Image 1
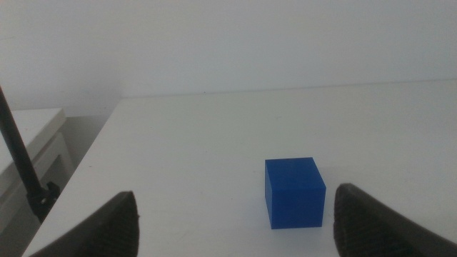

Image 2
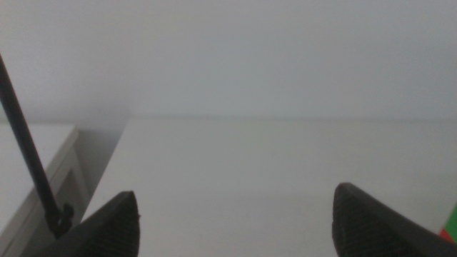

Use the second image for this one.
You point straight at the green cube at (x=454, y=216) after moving 262 mm to the right and 161 mm down.
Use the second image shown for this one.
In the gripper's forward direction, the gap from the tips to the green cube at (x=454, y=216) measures 218 mm.
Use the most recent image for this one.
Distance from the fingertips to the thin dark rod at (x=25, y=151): 414 mm.
